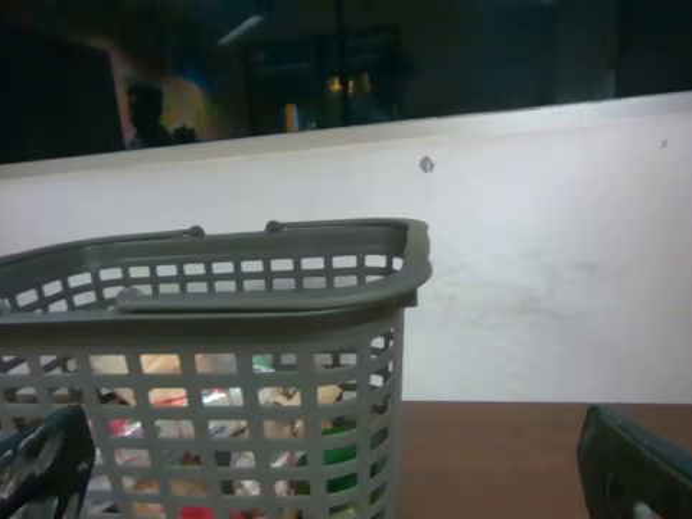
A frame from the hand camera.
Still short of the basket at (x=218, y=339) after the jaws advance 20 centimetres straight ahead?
No
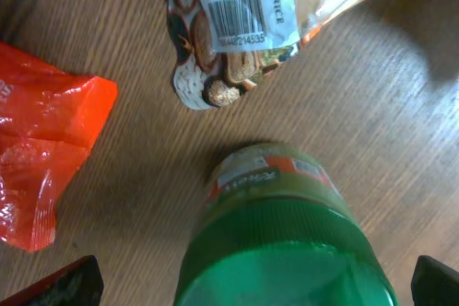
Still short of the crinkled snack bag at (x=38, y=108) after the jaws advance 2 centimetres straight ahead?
Yes
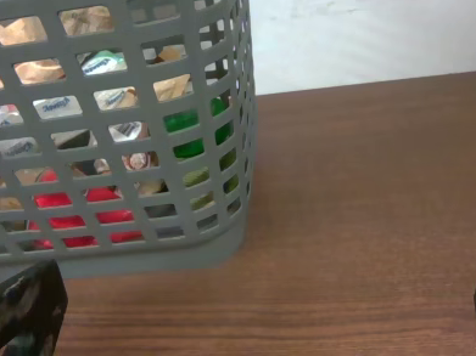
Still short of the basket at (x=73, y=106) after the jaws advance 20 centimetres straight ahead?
No
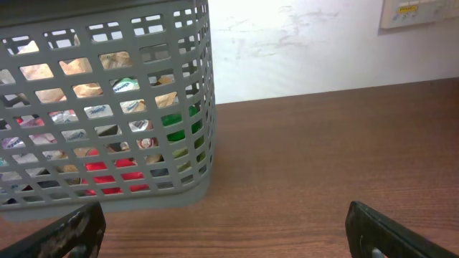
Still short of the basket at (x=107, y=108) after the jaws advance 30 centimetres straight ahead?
No
